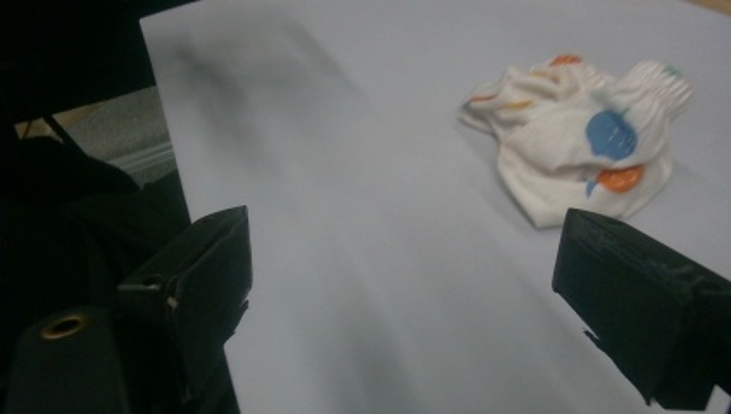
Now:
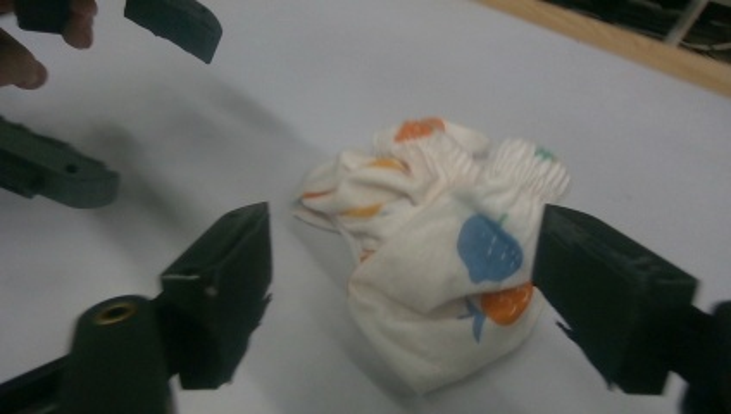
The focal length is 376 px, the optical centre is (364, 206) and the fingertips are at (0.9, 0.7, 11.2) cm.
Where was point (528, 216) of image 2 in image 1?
[647, 111]
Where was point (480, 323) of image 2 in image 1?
[592, 186]
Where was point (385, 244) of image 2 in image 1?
[530, 123]
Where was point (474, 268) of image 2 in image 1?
[596, 145]
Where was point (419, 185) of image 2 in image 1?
[564, 88]
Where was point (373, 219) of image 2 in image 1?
[524, 110]
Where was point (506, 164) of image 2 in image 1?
[637, 75]
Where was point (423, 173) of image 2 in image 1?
[568, 82]
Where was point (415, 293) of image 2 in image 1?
[547, 155]
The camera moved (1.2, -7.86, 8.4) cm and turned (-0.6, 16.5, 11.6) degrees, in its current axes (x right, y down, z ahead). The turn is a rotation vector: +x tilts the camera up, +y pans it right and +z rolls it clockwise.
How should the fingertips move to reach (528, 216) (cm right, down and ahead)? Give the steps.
Match in image 1: (647, 111)
Lens distortion: small
With the camera's turn undone = (647, 111) rotated by (0.6, -16.5, -11.6) degrees = (485, 83)
Shift in y = 83 − 216 = -133 px
Pixels from centre = 83 − 206 = -123 px
Depth = (focal length × move down − pixels from centre × move ahead) ÷ shift = (376 × (-7.86) − (-123) × 8.4) ÷ (-133) = (-2955.36 − (-1033.2)) ÷ (-133) = -1922.16 ÷ (-133) = 14.5 cm
Right of the camera = (x − centre x) × depth ÷ focal length = (528 − 364) × 14.5 ÷ 376 = 6.3 cm
Down from the camera = (y − centre y) × depth ÷ focal length = (216 − 206) × 14.5 ÷ 376 = 0.4 cm
Offset = (right, down, depth) − fingertips = (6.3, 0.4, 14.5) − (0.9, 0.7, 11.2) = (5.4, -0.3, 3.3) cm
If I closed now, would that point be between the fingertips? no
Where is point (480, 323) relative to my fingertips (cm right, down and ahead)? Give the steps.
Match in image 1: (592, 186)
Lens distortion: small
With the camera's turn undone = (592, 186) rotated by (0.6, -16.5, -11.6) degrees = (456, 154)
Shift in y = 154 − 323 = -169 px
Pixels from centre = 154 − 206 = -52 px
Depth = (focal length × move down − pixels from centre × move ahead) ÷ shift = (376 × (-7.86) − (-52) × 8.4) ÷ (-169) = (-2955.36 − (-436.8)) ÷ (-169) = -2518.56 ÷ (-169) = 14.9 cm
Right of the camera = (x − centre x) × depth ÷ focal length = (480 − 364) × 14.9 ÷ 376 = 4.6 cm
Down from the camera = (y − centre y) × depth ÷ focal length = (323 − 206) × 14.9 ÷ 376 = 4.6 cm
Offset = (right, down, depth) − fingertips = (4.6, 4.6, 14.9) − (0.9, 0.7, 11.2) = (3.7, 3.9, 3.7) cm
If I closed now, would that point be between the fingertips? no
